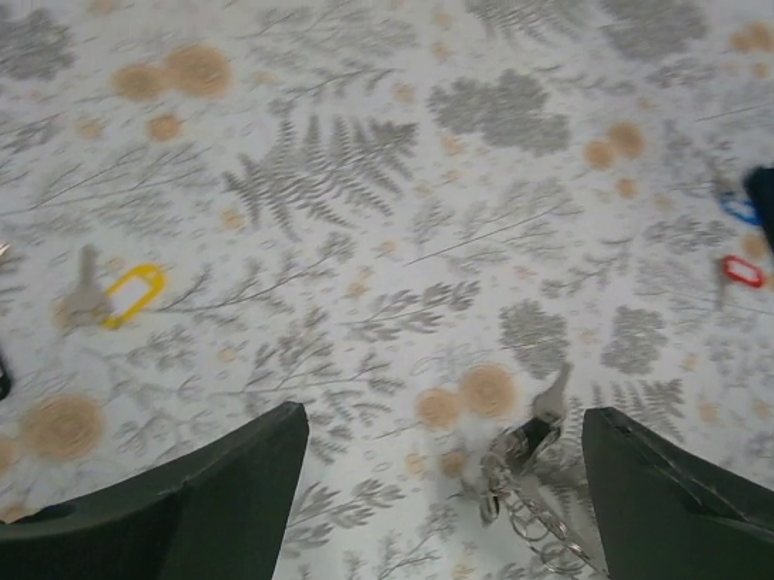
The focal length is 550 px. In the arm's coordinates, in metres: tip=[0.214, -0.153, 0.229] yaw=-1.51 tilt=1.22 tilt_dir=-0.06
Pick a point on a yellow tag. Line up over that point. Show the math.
Yellow tag: at (142, 284)
Where the gripper would land: (339, 482)
Offset right in the image ≈ -0.130 m
Offset up in the image ≈ 0.117 m
Image right, in the arm's axes = (cos(yaw), sin(yaw)) = (cos(-1.51), sin(-1.51)) = (0.061, -0.998)
Image up, in the arm's axes = (-sin(yaw), cos(yaw)) = (0.998, 0.061)
Move = offset right × image right + offset up × image up = -0.130 × (0.061, -0.998) + 0.117 × (0.998, 0.061) = (0.109, 0.137) m
Goal = tip + move = (0.214, -0.153) + (0.109, 0.137) = (0.323, -0.016) m
Distance to move = √(0.109² + 0.137²) = 0.175 m
Lined up to begin with (within 0.02 m)? 0.175 ≥ 0.02, so no
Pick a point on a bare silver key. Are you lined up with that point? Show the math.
Bare silver key: at (85, 305)
Where the gripper would land: (339, 482)
Offset right in the image ≈ -0.158 m
Offset up in the image ≈ 0.099 m
Image right, in the arm's axes = (cos(yaw), sin(yaw)) = (cos(-1.51), sin(-1.51)) = (0.061, -0.998)
Image up, in the arm's axes = (-sin(yaw), cos(yaw)) = (0.998, 0.061)
Move = offset right × image right + offset up × image up = -0.158 × (0.061, -0.998) + 0.099 × (0.998, 0.061) = (0.089, 0.164) m
Goal = tip + move = (0.214, -0.153) + (0.089, 0.164) = (0.303, 0.011) m
Distance to move = √(0.089² + 0.164²) = 0.187 m
Lined up (within 0.02 m)? 0.187 ≥ 0.02, so no
